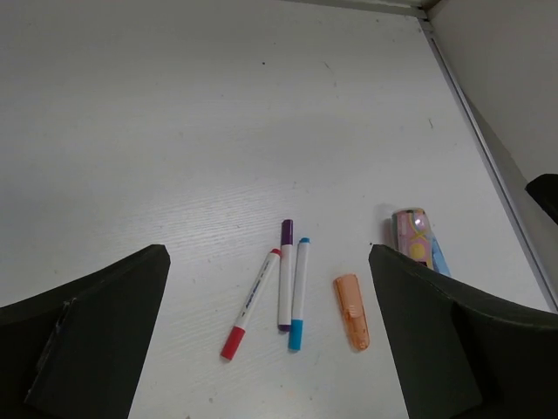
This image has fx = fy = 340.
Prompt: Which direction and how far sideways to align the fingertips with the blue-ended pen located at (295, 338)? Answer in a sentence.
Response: The sideways correction needed to align the end effector with the blue-ended pen located at (295, 338) is 2.0 cm to the right.

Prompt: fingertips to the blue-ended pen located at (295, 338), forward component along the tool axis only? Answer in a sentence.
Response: Along the gripper's pointing direction, the blue-ended pen located at (295, 338) lies ahead of the fingertips by 4.2 cm.

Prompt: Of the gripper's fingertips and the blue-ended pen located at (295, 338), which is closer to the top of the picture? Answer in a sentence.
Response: The gripper's fingertips are closer to the top edge than the blue-ended pen located at (295, 338).

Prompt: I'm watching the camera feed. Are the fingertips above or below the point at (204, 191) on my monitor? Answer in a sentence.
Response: In the photo, the fingertips are below the point at (204, 191).

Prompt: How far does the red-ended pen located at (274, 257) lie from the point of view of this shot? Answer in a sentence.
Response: In this image, the depth of the red-ended pen located at (274, 257) is roughly 37.2 cm.

